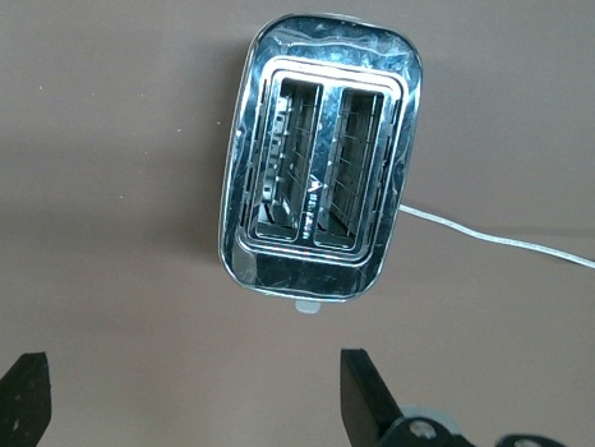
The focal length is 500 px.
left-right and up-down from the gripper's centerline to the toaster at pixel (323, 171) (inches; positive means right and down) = (3.8, -1.4)
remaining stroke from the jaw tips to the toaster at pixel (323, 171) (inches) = 10.6
